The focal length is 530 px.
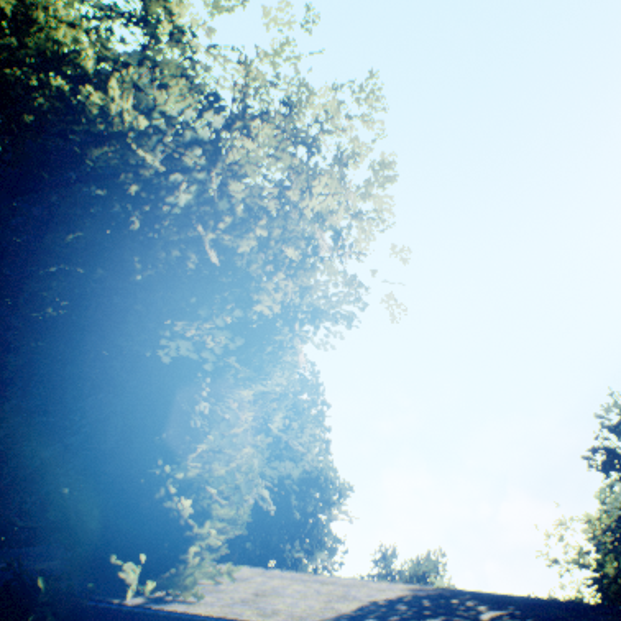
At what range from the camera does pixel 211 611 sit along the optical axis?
12.0 m

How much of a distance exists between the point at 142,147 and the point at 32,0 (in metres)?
7.44

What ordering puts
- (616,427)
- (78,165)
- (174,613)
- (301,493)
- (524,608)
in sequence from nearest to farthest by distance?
(78,165) → (174,613) → (524,608) → (301,493) → (616,427)

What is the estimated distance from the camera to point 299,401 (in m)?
26.2

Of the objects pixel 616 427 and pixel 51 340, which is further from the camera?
pixel 616 427

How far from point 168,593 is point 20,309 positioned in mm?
8847

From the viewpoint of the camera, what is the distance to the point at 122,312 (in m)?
14.2

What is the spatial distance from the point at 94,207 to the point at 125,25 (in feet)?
15.9

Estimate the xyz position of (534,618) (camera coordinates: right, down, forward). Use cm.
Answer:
(586, 807, 1254)

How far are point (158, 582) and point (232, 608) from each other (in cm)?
271

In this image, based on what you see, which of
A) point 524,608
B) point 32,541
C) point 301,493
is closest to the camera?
point 524,608

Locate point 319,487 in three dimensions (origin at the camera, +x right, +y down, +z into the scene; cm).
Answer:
(58, 1054, 3021)

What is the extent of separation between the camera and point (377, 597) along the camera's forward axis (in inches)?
565

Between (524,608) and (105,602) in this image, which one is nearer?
(105,602)

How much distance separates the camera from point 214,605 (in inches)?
499

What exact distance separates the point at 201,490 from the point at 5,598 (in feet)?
18.8

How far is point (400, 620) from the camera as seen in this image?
1189 centimetres

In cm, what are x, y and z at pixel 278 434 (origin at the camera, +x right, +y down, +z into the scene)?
(-160, 656, 2704)

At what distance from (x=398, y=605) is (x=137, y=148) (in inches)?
499

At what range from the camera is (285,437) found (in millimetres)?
27380

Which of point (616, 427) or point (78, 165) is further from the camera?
point (616, 427)

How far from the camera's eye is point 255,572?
57.4 ft

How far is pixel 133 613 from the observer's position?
43.9 ft
